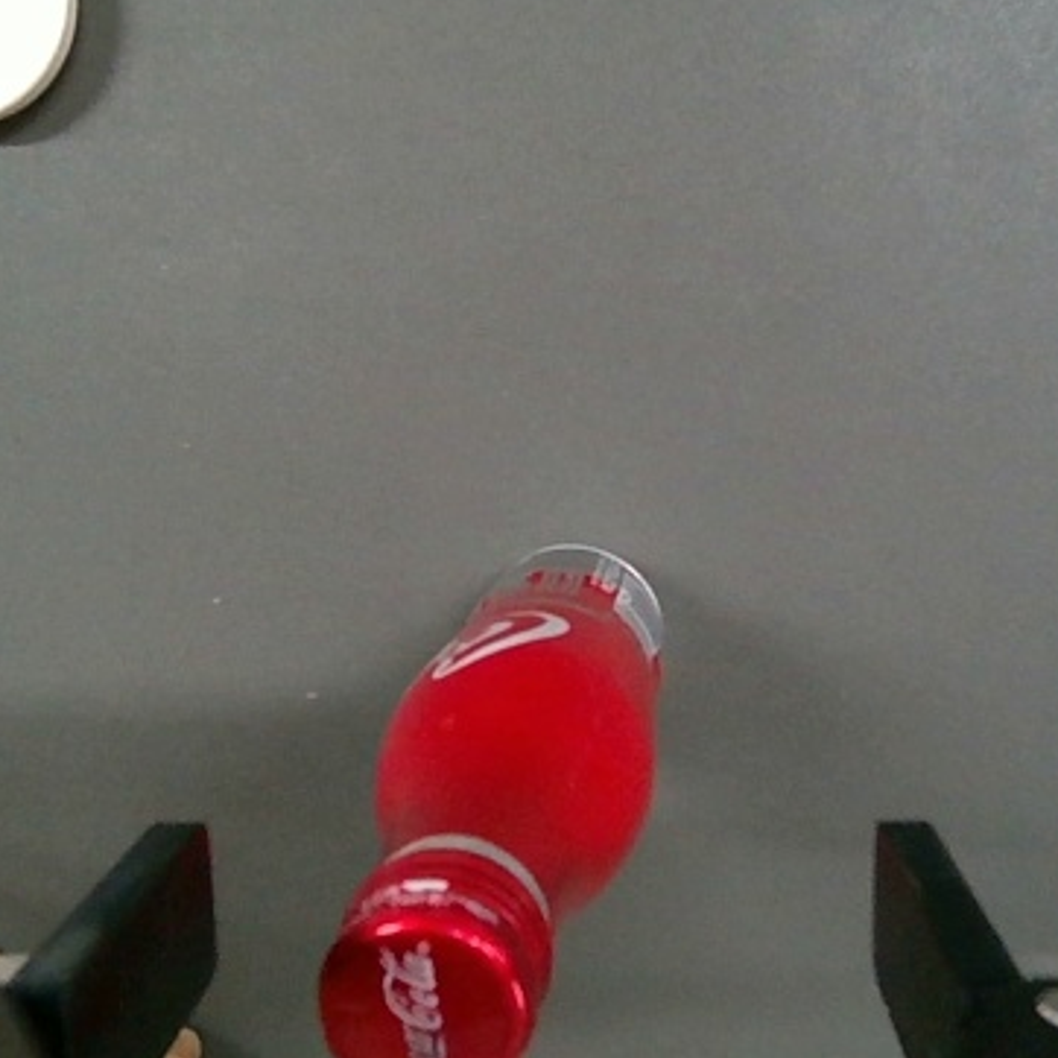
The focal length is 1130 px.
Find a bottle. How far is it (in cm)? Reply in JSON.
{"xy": [512, 799], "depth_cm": 17.1}
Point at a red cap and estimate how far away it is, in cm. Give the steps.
Location: (434, 974)
Edges: (343, 932), (533, 1027)
Size in pixels = sqrt((533 - 343)^2 + (1027 - 932)^2) = 212 px
Real size: about 2.6 cm
Depth = focal length * real size / size in pixels = 1130 * 2.6 / 212 = 13.9 cm
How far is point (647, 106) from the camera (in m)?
0.31
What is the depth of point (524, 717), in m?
0.19
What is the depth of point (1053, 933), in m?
0.32
